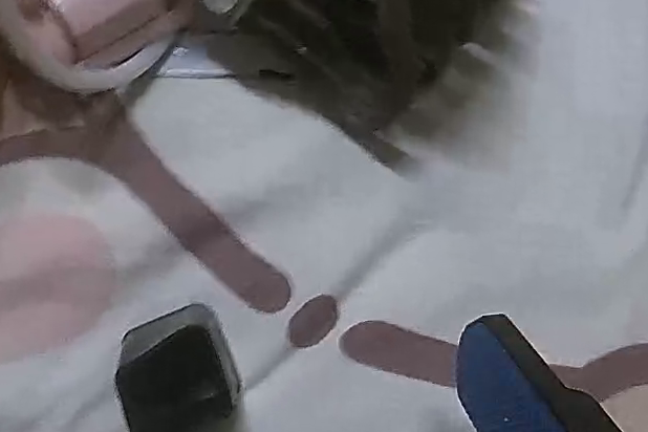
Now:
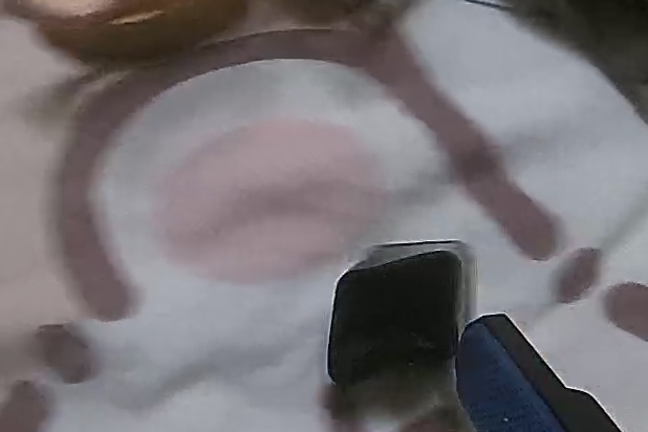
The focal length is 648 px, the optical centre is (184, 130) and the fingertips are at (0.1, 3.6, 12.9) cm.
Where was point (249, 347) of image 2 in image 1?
[15, 416]
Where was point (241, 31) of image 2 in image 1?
out of view
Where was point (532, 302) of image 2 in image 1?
[273, 350]
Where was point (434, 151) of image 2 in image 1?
[161, 227]
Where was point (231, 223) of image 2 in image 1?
out of view
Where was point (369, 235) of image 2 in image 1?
[109, 309]
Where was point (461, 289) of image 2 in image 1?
[220, 344]
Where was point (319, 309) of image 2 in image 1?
[71, 378]
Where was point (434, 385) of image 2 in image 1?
out of view
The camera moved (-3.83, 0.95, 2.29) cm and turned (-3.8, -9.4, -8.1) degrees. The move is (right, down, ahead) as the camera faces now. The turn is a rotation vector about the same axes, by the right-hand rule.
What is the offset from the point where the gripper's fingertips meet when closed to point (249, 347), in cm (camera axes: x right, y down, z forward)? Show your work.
Match in image 1: (15, 416)
Lens distortion: too large to triangulate
Estimated depth ≈ 12.6 cm
Right of the camera ≈ 1.3 cm
Down from the camera ≈ 4.4 cm
Offset = (right, down, depth) − fingertips = (1.3, 4.4, 12.6) − (0.1, 3.6, 12.9) = (1.2, 0.8, -0.3) cm
Would closing now pinch that exact spot? yes
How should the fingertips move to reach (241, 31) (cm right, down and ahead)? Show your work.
Match in image 1: out of view, so can't triangulate
Estimated depth ≈ 16.2 cm
Right of the camera = (x − centre x) × depth / focal length = (241 − 184) × 16.2 / 648 = 1.4 cm
Down from the camera = (y − centre y) × depth / focal length = (31 − 130) × 16.2 / 648 = -2.5 cm
Offset = (right, down, depth) − fingertips = (1.4, -2.5, 16.2) − (0.1, 3.6, 12.9) = (1.3, -6.1, 3.3) cm
Would closing now pinch that exact spot? no
